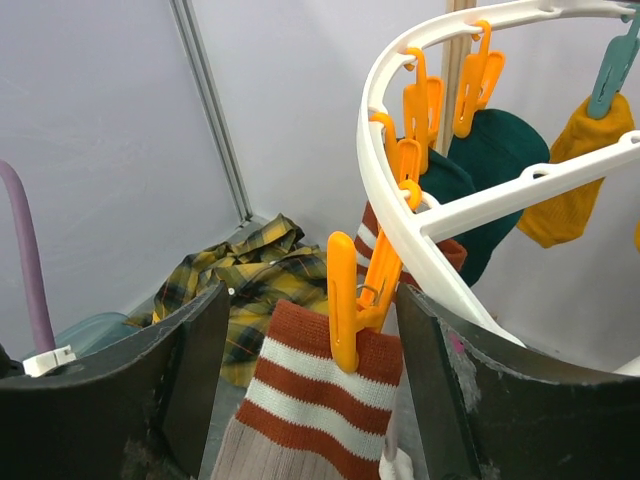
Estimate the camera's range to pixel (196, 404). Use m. about 0.109 metres
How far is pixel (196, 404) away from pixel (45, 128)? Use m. about 0.758 metres
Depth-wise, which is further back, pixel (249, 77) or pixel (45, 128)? pixel (249, 77)
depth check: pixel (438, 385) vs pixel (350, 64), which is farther pixel (350, 64)
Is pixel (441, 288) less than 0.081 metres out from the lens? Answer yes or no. no
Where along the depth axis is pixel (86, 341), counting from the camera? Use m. about 0.734 metres
